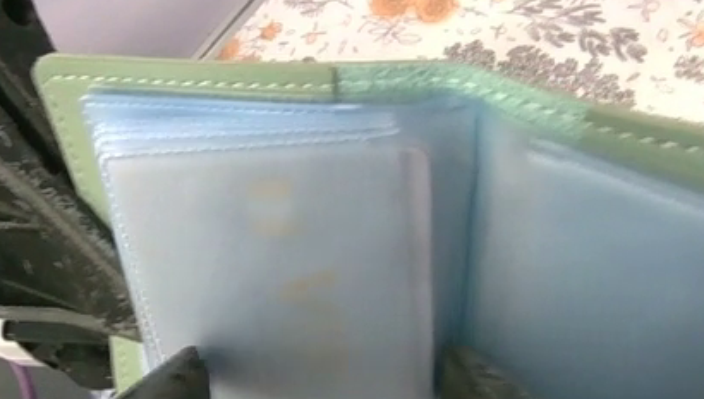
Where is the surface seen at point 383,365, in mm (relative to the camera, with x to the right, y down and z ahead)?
(6, 31, 136)

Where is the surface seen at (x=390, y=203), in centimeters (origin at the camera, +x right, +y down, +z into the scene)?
(0.6, 0.1, 12.1)

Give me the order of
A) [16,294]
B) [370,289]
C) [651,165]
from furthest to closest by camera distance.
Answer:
1. [16,294]
2. [370,289]
3. [651,165]

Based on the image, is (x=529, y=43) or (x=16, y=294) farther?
(x=529, y=43)

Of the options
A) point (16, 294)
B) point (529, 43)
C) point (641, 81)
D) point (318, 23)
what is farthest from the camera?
point (318, 23)

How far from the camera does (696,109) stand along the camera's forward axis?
1.439ft

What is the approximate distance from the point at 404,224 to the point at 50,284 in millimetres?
89

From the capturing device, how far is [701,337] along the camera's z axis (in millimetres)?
109

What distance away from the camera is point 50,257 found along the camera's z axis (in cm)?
15.9

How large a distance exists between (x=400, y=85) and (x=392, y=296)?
0.118 feet

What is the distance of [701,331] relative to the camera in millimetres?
109

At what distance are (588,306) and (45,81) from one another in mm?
104

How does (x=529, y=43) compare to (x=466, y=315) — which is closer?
(x=466, y=315)

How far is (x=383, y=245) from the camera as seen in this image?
12.5cm

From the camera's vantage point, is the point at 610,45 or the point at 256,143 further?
the point at 610,45

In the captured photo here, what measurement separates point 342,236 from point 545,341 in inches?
1.52

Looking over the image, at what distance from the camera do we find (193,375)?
0.118 metres

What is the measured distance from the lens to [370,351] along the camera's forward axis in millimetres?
135

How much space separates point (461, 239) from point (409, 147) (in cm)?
2.0

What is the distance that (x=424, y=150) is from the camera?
0.118 metres

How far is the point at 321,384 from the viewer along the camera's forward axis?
0.461ft

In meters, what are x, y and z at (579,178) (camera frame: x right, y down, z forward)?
(0.033, -0.003, 0.108)
